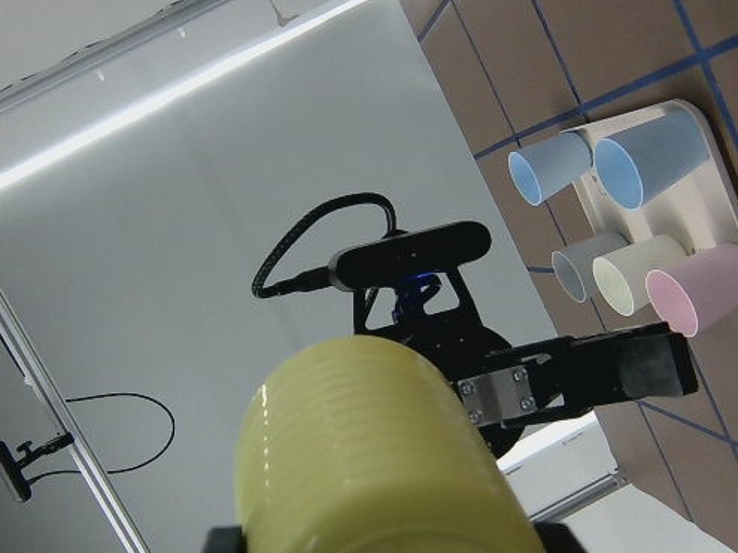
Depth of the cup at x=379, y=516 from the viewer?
Close to 11.4 centimeters.

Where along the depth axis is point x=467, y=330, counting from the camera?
Close to 35.1 centimeters.

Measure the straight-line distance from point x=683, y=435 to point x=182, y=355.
Best guess: 169.7 centimeters.

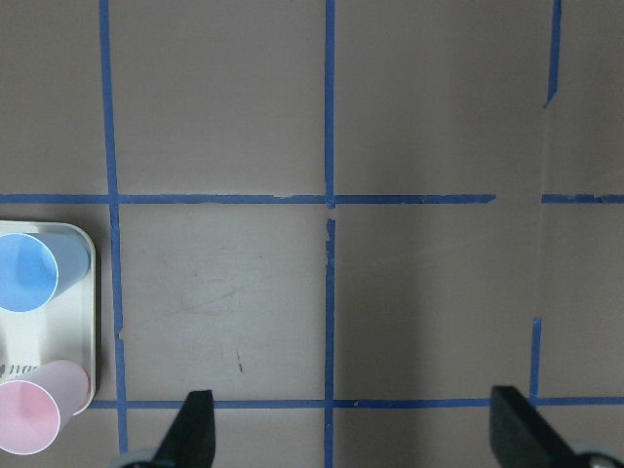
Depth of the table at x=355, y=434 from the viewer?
Close to 53.6 centimeters.

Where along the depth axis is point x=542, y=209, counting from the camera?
Close to 51.0 centimeters.

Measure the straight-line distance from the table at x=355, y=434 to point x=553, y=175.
Best guess: 37.5 centimeters.

